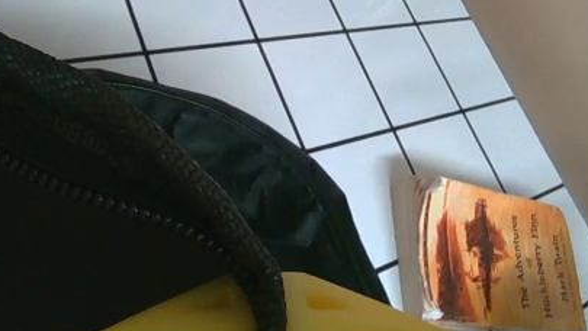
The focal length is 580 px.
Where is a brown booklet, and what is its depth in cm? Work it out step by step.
Pixel: (487, 263)
Endpoints: (480, 327), (496, 191)
Span in the image = √((496 − 480)² + (327 − 191)²) = 137 px
Real span ≈ 11.0 cm
Depth = focal length × real span / span in the image = 580 × 11.0 / 137 = 46.6 cm
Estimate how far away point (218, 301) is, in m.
0.08
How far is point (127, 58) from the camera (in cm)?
40.5
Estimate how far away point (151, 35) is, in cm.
42.5
